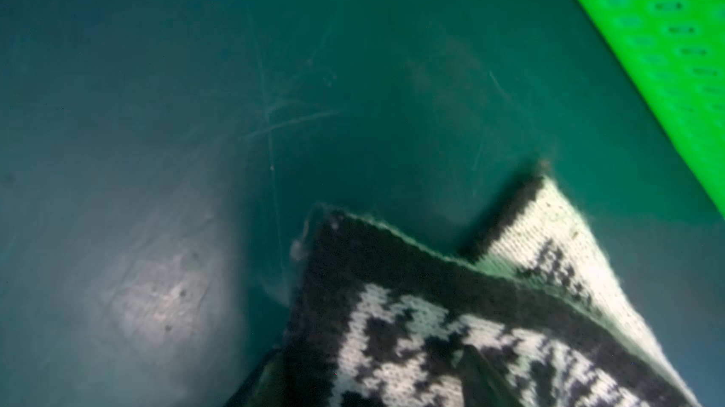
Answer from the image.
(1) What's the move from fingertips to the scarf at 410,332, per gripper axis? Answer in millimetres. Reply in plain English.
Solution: Estimate: 11 mm to the right, 7 mm up and 3 mm back.
